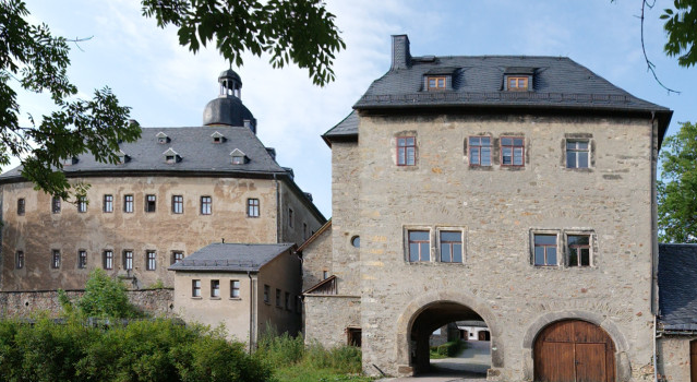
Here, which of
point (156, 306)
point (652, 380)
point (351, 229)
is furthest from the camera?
point (156, 306)

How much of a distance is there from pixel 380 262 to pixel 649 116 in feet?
31.7

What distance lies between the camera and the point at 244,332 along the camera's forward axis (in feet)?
109

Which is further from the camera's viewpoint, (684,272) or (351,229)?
(351,229)

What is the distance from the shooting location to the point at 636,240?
967 inches

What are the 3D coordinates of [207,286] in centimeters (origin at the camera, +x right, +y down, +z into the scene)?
(-577, 394, 3410)

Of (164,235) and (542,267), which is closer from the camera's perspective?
(542,267)

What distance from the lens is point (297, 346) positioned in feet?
91.7

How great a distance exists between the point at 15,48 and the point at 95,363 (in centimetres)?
694

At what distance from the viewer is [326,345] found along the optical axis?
96.4ft

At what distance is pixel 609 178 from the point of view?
81.8ft

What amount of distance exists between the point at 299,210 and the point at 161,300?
54.4 feet

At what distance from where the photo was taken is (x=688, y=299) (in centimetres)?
2473

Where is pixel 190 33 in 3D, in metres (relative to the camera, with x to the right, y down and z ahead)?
(-1.07, -1.07, 5.59)

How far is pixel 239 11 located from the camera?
586 cm

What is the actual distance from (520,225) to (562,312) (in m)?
2.95

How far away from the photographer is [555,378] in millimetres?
24409

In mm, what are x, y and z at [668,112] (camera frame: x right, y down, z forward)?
(10162, -2481, 25099)

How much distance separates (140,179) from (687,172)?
29801mm

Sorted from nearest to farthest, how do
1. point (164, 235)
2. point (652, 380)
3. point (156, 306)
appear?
1. point (652, 380)
2. point (156, 306)
3. point (164, 235)

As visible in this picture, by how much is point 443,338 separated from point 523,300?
1177 inches

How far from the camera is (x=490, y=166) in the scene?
25298mm
